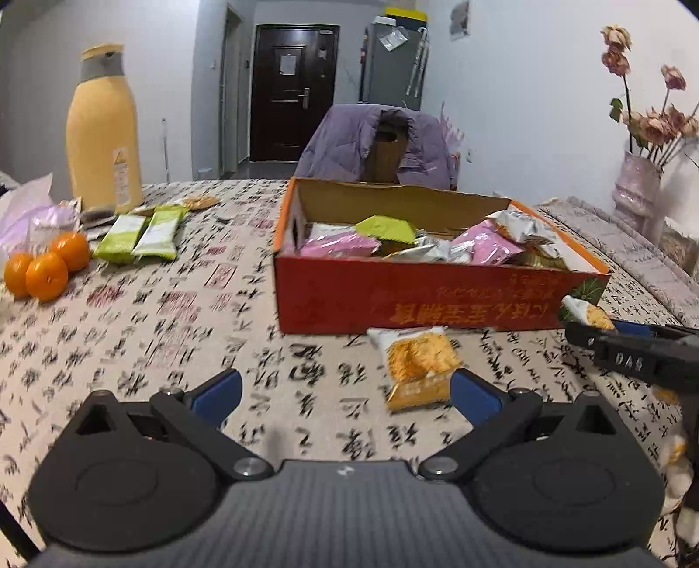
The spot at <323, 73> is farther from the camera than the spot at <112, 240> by 351cm.
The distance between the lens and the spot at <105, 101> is 34cm.
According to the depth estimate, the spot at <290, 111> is 407cm from the camera.
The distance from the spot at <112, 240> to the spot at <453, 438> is 40cm.
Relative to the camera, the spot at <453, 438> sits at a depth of 18cm.
